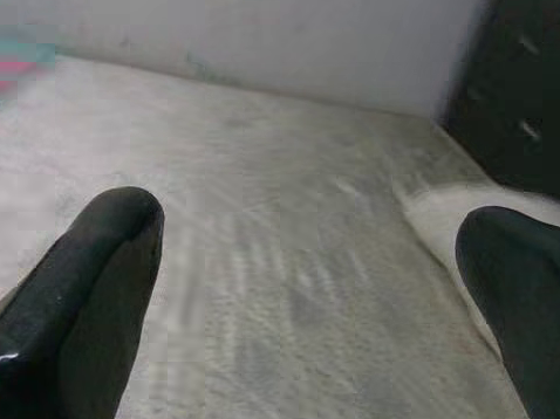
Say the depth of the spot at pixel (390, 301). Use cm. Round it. The spot at pixel (390, 301) sits about 76 centimetres away.
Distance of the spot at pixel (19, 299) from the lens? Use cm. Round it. About 7 centimetres.
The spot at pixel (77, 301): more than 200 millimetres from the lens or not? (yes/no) No
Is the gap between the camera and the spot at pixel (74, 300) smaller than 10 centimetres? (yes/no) Yes
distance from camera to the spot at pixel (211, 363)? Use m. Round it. Around 0.57 metres.
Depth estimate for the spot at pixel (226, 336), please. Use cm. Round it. It's roughly 61 centimetres from the lens.
